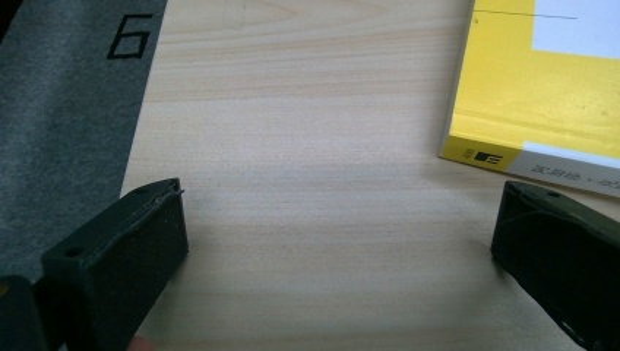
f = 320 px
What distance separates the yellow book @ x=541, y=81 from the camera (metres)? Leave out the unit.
0.105
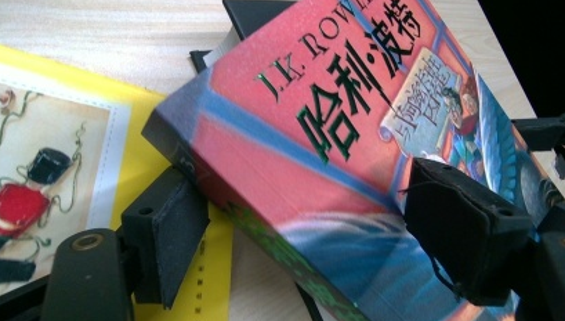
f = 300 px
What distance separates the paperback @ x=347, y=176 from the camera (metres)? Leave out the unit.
0.083
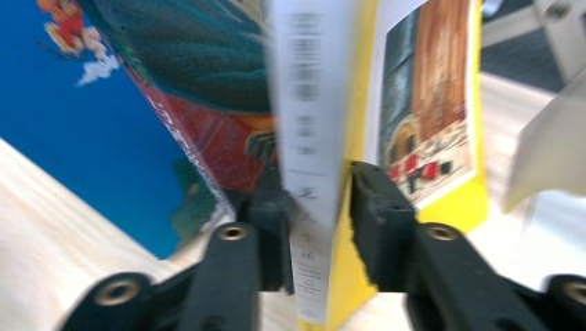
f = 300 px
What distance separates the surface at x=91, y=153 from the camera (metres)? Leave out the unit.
0.141
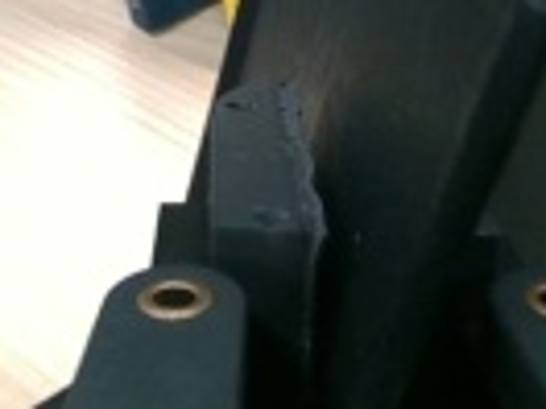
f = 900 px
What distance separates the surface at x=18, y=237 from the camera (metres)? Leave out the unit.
0.336
